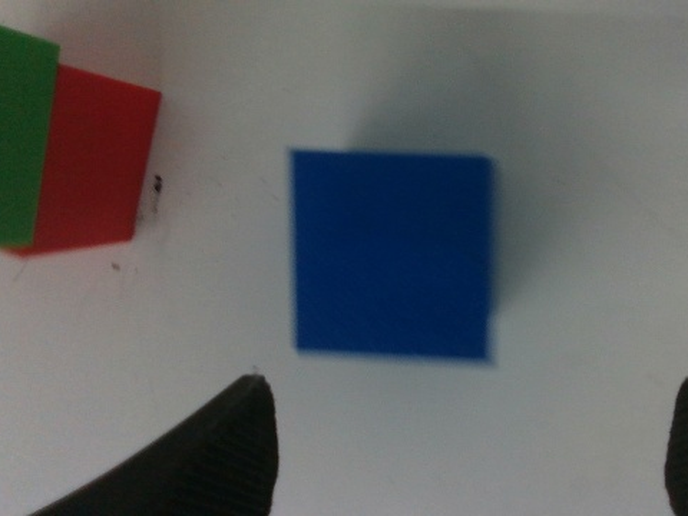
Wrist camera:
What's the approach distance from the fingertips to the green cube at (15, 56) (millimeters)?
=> 50 millimeters
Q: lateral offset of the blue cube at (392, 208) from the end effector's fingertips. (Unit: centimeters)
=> Left 1.6 centimeters
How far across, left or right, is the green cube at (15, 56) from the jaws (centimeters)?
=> Left 10.0 centimeters
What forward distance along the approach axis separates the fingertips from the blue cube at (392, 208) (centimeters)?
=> 5.4 centimeters
